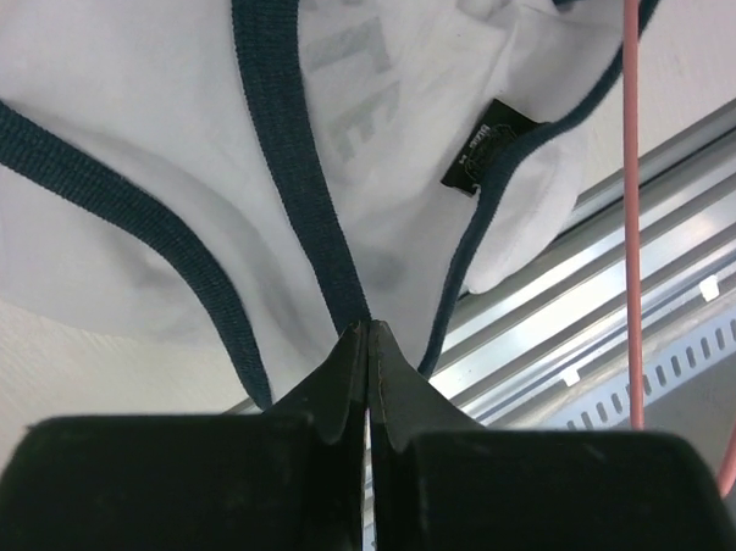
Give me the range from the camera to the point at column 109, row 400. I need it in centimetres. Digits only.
23.2
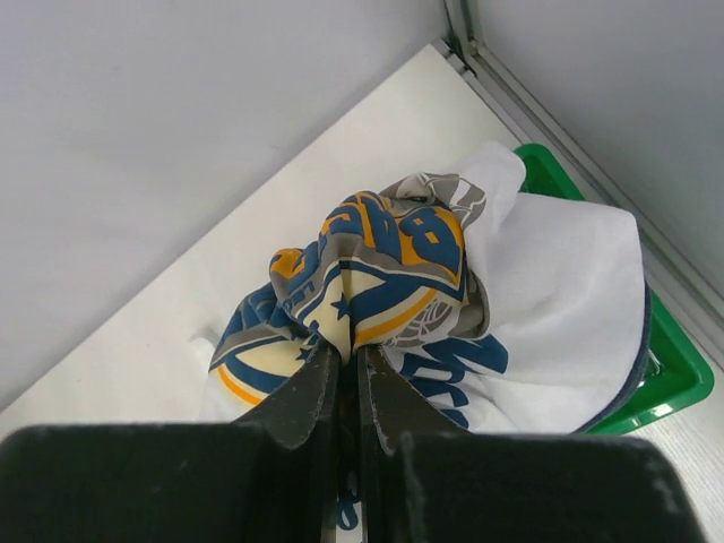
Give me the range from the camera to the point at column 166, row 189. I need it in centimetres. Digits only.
49.9
